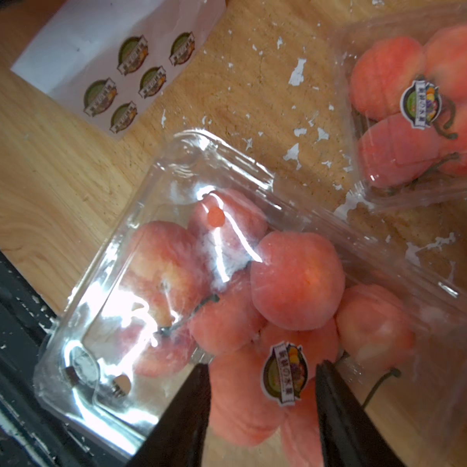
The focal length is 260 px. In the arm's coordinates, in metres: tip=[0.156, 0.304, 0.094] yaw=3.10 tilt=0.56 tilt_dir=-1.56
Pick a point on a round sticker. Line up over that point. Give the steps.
Round sticker: pixel (285, 372)
Spot straight below the gripper: (267, 362)
Error right in the image ≈ 0.007 m
Error up in the image ≈ -0.005 m
Image right, in the arm's axes = (cos(yaw), sin(yaw)) = (cos(3.10), sin(3.10)) = (-0.999, 0.042)
Image up, in the arm's axes = (-sin(yaw), cos(yaw)) = (-0.042, -0.999)
Move = error right × image right + error up × image up = 0.007 × (-0.999, 0.042) + (-0.005) × (-0.042, -0.999) = (-0.007, 0.005) m
Target = tip + move = (0.156, 0.304) + (-0.007, 0.005) = (0.149, 0.309) m
Length of the move = √((-0.007)² + 0.005²) = 0.009 m
Lined up to begin with (within 0.02 m)? 0.009 < 0.02, so yes
